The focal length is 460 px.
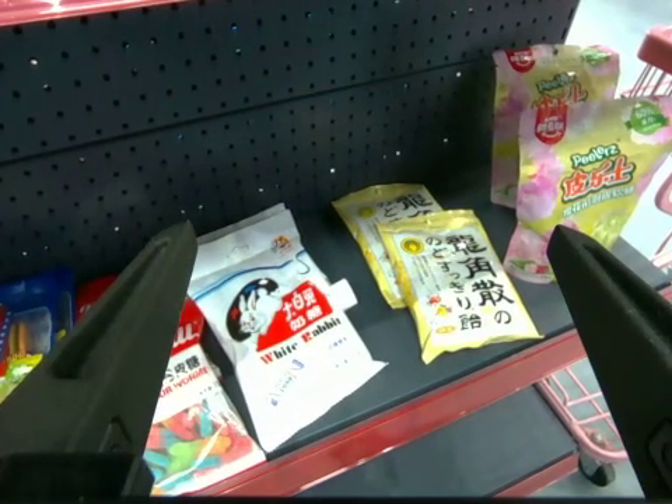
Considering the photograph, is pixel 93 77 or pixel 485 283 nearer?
pixel 93 77

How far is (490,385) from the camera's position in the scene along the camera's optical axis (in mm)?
479

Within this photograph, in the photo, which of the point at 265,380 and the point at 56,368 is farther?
the point at 265,380

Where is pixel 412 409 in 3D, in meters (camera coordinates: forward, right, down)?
(0.447, 0.074, 0.154)

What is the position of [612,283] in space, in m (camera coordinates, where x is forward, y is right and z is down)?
(0.101, 0.061, 0.007)

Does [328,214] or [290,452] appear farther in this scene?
[328,214]

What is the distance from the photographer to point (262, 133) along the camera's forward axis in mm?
519

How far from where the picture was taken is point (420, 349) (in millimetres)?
478

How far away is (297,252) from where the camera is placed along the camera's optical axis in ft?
1.662

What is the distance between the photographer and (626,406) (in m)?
0.092

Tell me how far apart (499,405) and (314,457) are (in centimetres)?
53.2

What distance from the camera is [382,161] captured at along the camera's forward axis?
2.020ft

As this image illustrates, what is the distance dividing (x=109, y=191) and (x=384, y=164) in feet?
1.099

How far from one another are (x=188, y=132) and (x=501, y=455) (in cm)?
71.3

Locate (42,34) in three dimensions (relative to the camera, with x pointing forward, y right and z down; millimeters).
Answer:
(380, -241, -179)

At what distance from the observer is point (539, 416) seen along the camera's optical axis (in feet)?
2.697

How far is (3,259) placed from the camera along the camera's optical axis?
487 mm

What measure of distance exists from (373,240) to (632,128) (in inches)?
11.55

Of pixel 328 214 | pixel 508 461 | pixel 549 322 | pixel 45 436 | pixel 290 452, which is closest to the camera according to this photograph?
pixel 45 436

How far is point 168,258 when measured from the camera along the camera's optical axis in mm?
109

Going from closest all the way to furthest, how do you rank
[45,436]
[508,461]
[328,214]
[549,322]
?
[45,436] < [549,322] < [328,214] < [508,461]

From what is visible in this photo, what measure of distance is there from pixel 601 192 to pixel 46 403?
20.98 inches

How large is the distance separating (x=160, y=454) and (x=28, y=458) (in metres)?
0.376
